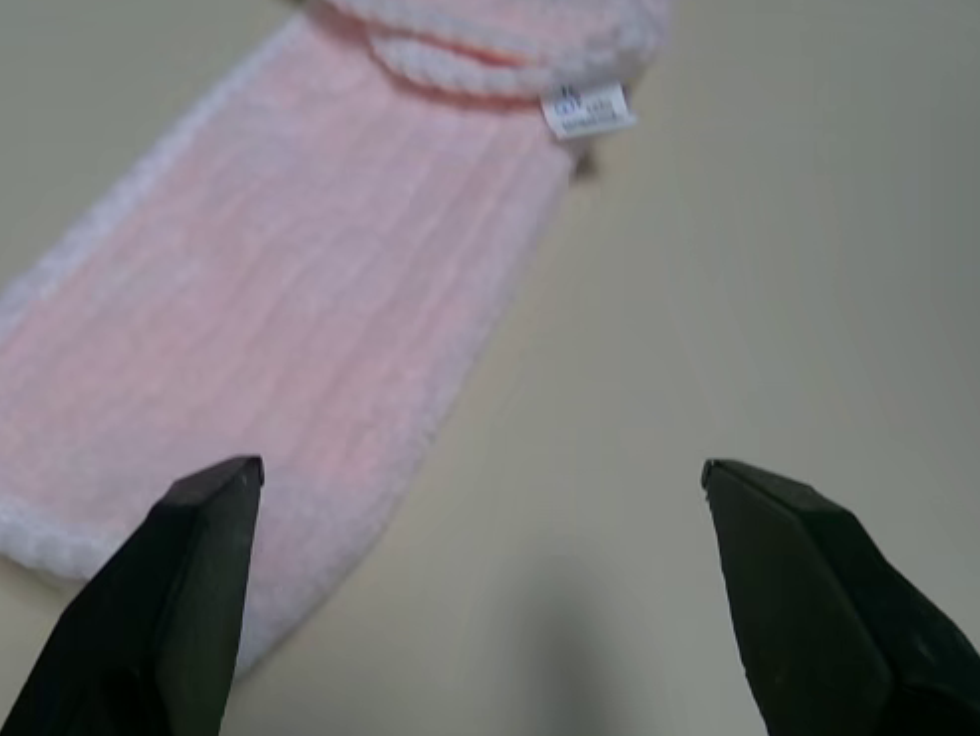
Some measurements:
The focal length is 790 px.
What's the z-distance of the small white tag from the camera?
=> 25.6 centimeters.
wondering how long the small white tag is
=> 2.9 centimeters.
